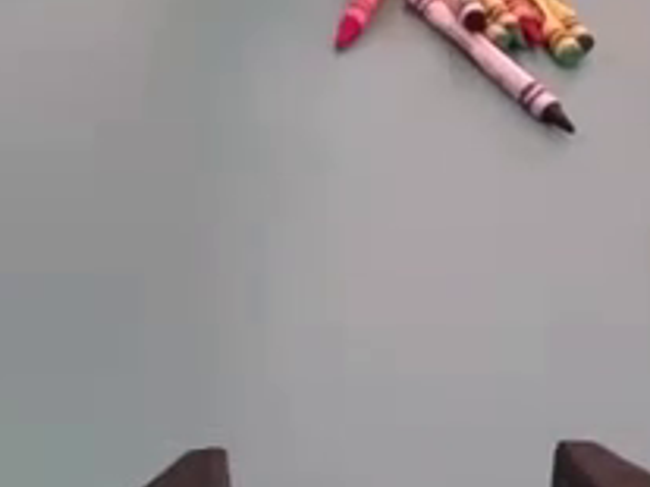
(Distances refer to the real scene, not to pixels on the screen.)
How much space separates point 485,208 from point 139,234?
0.343ft

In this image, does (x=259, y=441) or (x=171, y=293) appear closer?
(x=259, y=441)

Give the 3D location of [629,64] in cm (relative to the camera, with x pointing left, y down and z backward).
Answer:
(-11.4, -6.6, -39.5)

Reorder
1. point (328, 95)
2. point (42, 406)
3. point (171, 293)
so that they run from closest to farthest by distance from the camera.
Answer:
point (42, 406)
point (171, 293)
point (328, 95)

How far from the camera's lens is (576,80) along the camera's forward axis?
1.250 feet

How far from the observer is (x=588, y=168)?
0.341 m

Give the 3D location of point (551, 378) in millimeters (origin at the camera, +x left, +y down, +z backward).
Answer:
(-58, 35, -266)

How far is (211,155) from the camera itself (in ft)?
1.021

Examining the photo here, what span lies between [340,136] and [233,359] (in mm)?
103

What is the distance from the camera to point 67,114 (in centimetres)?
31.4

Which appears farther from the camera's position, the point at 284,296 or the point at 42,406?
the point at 284,296

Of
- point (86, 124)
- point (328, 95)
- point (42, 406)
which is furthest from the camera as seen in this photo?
point (328, 95)

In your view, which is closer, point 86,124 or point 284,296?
point 284,296

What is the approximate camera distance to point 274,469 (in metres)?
0.229

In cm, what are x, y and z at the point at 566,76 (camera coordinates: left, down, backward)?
(-8.7, -6.0, -38.1)

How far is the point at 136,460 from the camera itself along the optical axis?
22.4 centimetres

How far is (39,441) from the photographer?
22.3 centimetres

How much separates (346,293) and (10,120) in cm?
11.6

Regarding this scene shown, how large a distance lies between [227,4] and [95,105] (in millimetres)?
80

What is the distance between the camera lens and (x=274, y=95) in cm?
34.0

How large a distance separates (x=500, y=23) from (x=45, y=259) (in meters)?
0.200

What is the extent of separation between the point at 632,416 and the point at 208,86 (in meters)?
0.169

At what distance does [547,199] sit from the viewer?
1.061 feet
